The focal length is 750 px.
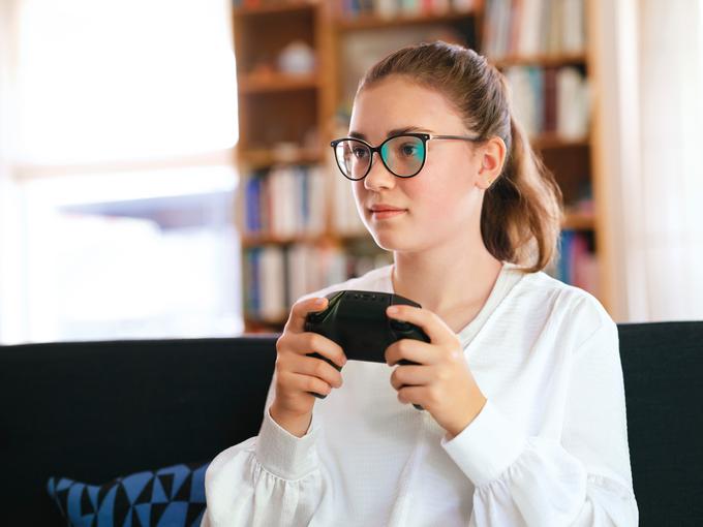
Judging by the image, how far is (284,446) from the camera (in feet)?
3.41

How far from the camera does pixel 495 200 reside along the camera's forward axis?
4.32 feet

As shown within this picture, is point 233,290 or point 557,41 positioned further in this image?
point 233,290

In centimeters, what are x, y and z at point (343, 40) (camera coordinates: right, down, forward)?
(-4, -108, 364)

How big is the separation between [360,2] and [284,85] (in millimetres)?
509

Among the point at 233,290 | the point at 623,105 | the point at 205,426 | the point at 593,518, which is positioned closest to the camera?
the point at 593,518

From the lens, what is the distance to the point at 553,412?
3.25 ft

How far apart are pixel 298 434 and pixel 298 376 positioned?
0.11m

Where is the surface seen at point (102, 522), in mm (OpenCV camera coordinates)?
(-420, 437, 1268)

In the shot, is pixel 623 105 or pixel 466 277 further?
pixel 623 105

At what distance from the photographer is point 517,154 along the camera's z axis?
4.25 ft

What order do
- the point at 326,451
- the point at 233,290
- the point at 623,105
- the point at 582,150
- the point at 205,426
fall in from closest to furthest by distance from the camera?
1. the point at 326,451
2. the point at 205,426
3. the point at 623,105
4. the point at 582,150
5. the point at 233,290

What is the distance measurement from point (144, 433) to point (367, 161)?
709mm

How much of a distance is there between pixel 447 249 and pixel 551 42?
2270 mm

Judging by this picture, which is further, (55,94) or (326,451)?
(55,94)

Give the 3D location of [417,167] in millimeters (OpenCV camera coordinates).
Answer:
(92, -134, 1050)

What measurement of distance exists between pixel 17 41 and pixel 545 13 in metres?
2.95

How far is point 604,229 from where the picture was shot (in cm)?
302

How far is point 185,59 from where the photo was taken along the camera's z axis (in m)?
4.10

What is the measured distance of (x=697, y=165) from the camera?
208 cm

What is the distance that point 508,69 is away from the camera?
3184 mm

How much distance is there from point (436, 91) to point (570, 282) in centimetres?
223

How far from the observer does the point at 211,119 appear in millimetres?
4066
